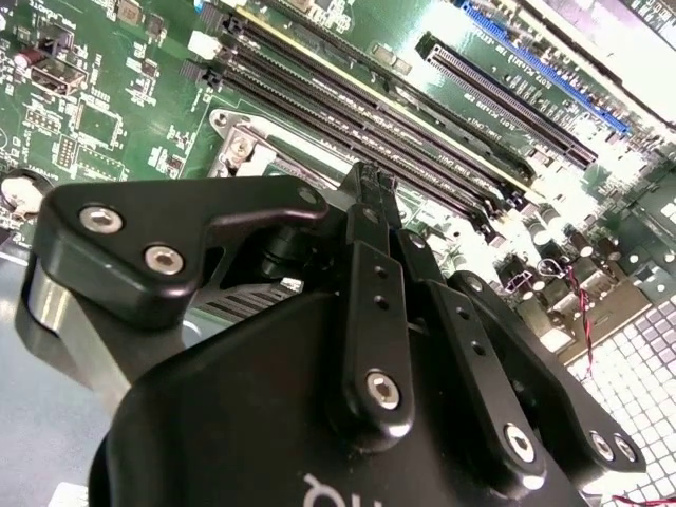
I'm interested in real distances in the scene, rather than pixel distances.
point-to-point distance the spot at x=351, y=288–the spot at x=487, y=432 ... 36 millimetres
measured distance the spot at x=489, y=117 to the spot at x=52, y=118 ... 187 millimetres
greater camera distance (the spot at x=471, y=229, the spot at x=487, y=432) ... the spot at x=471, y=229
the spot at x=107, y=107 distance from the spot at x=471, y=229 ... 177 millimetres
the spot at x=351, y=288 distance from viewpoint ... 88 millimetres
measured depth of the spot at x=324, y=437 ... 63 millimetres
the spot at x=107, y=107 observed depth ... 174 millimetres
